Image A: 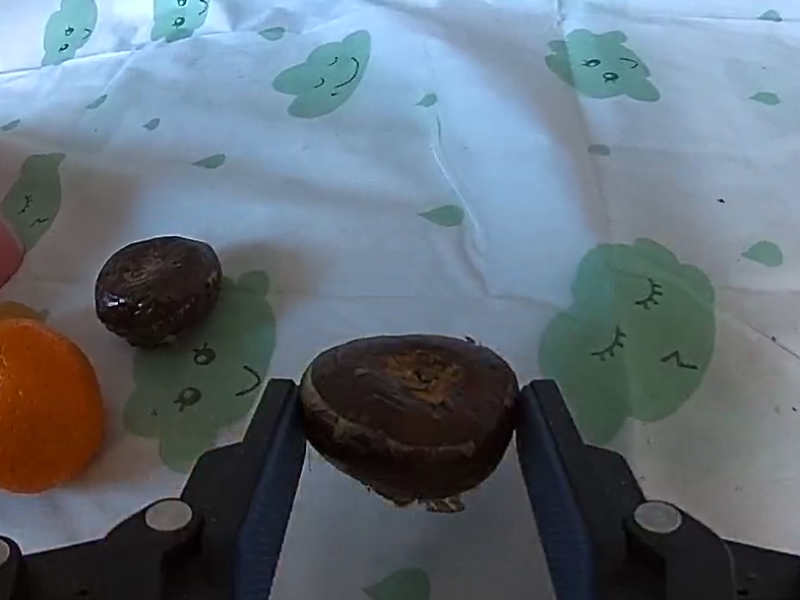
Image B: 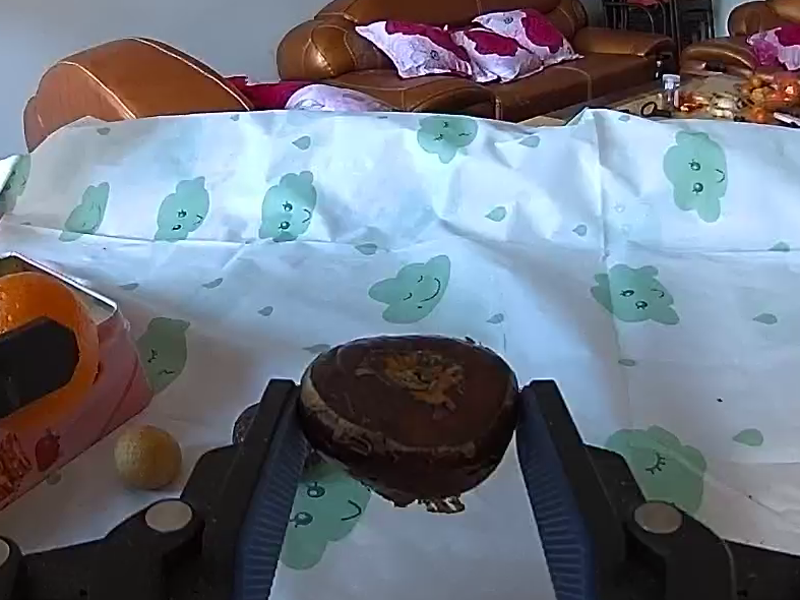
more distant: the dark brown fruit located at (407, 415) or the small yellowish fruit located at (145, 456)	the small yellowish fruit
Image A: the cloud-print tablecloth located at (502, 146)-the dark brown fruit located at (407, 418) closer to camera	the dark brown fruit
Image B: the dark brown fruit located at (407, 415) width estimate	39 millimeters
